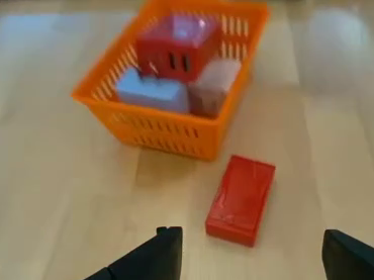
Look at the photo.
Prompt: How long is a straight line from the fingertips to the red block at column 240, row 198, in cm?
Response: 11.9 cm

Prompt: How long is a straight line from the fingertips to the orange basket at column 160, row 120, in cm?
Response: 14.4 cm

